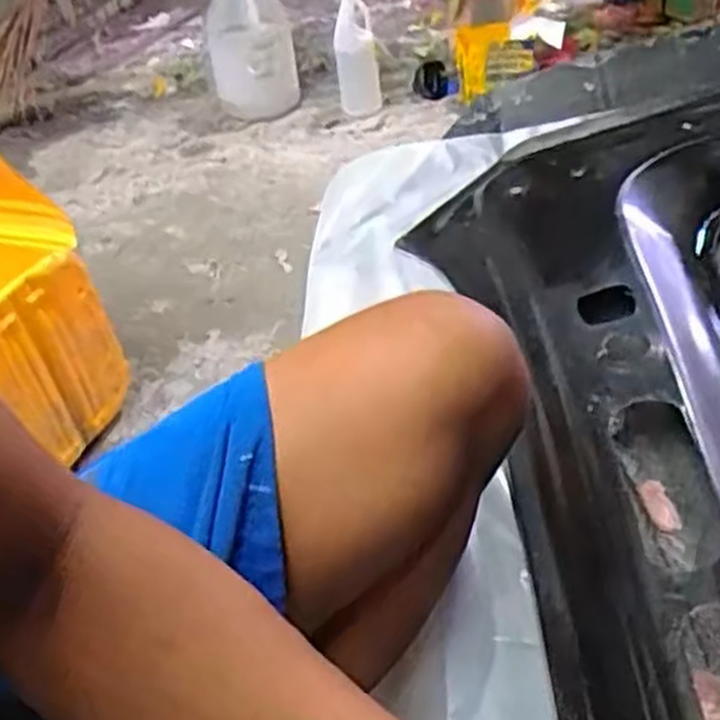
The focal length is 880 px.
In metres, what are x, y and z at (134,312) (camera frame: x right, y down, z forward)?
(-0.349, -0.074, 1.375)

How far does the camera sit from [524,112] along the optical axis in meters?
0.937

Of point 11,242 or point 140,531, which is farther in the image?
point 11,242

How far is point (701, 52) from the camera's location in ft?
2.892

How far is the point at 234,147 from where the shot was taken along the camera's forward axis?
1.780m

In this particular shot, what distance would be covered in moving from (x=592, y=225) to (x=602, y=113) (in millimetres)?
194

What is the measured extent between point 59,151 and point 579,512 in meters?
1.533

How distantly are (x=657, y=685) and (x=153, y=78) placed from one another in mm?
1969

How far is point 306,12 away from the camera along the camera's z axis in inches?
91.05

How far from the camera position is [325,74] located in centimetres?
200.8

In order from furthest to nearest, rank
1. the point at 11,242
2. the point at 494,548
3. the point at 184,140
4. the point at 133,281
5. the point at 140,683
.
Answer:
the point at 184,140 → the point at 133,281 → the point at 11,242 → the point at 494,548 → the point at 140,683

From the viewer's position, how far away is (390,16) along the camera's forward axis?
232.7cm

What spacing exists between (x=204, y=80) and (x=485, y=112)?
4.223 ft

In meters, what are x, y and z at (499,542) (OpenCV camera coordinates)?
(0.093, 0.122, 0.582)

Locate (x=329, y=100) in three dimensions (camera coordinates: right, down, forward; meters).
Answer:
(-0.067, -0.570, 1.919)

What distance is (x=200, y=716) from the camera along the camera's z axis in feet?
1.054

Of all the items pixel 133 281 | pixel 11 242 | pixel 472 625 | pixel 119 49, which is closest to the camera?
pixel 472 625

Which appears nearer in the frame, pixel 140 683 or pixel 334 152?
pixel 140 683

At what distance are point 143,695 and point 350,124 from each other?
157.6cm

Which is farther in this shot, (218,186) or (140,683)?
(218,186)

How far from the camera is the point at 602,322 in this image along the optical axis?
64.5 cm

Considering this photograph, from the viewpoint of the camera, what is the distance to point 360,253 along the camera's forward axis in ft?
2.886

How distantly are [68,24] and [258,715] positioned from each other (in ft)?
7.796
